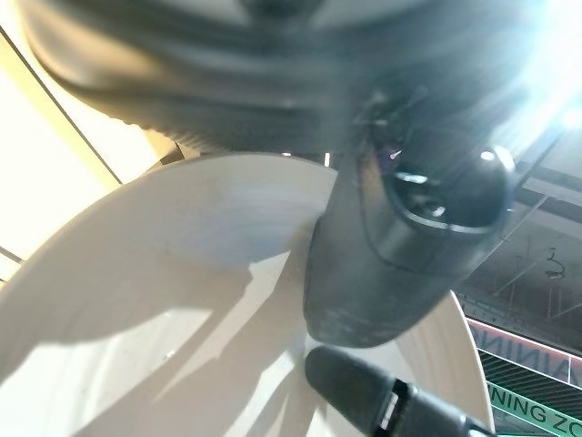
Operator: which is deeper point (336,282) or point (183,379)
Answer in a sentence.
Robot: It's point (183,379).
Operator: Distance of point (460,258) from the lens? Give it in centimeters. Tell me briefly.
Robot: Depth: 4.8 centimeters.
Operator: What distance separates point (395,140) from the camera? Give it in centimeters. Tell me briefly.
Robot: Depth: 6.0 centimeters.
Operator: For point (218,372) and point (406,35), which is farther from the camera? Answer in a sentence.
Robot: Point (218,372) is more distant.
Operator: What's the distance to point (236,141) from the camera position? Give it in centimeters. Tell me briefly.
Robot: Close to 7.2 centimeters.
